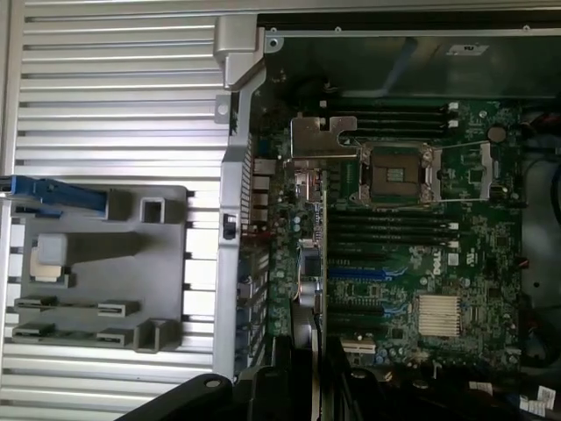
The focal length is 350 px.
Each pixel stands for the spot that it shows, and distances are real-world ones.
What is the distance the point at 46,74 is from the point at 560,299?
2.320ft

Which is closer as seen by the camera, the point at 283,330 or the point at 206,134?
the point at 283,330

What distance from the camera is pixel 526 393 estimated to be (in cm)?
36.9

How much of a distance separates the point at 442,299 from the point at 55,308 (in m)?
0.460

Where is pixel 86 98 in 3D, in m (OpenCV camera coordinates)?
(-0.264, -0.158, 0.466)

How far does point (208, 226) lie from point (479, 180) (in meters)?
0.329

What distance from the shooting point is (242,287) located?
27.5 cm

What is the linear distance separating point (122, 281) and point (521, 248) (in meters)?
0.483

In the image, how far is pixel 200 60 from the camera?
452 millimetres

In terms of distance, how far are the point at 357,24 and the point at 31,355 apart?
0.549 metres

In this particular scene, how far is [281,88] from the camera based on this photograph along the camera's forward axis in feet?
1.243

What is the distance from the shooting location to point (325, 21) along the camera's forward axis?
267 millimetres

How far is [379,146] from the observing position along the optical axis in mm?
404

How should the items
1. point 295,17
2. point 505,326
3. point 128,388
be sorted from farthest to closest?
point 128,388
point 505,326
point 295,17

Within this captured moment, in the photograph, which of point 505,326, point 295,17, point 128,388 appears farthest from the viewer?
point 128,388

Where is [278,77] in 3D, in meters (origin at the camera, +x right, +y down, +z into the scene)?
(-0.001, -0.133, 0.334)

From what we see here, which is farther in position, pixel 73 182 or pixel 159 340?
pixel 73 182

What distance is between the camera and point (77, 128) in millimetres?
465

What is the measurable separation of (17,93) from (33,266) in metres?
0.244

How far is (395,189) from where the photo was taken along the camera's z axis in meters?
0.399

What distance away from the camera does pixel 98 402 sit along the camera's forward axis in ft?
1.447

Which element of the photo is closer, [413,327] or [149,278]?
[413,327]

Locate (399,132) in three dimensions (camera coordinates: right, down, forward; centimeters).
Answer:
(14.0, -9.7, 40.2)
